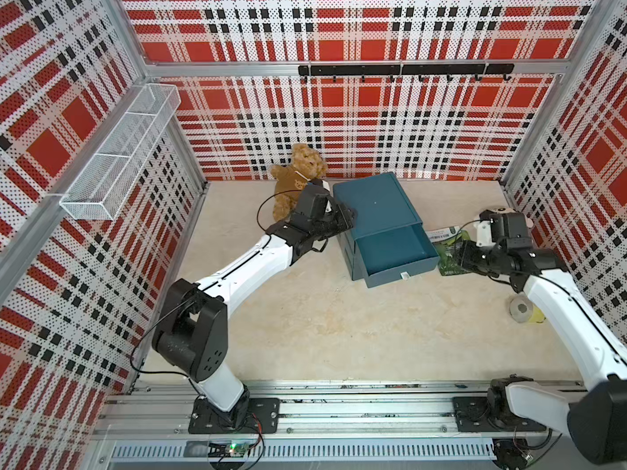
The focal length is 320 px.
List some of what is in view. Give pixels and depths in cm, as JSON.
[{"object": "teal drawer cabinet", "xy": [388, 237], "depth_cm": 81.1}, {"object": "brown teddy bear", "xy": [307, 164], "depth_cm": 111.7}]
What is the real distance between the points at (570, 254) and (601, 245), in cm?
11.9
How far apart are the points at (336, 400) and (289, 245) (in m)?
0.441
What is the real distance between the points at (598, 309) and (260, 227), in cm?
89.2
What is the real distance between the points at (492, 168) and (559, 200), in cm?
29.1
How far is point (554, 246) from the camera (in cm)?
102.3
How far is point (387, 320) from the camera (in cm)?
90.4
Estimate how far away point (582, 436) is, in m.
0.431
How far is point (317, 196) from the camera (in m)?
0.660
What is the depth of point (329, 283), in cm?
97.2
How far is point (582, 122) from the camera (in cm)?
90.3
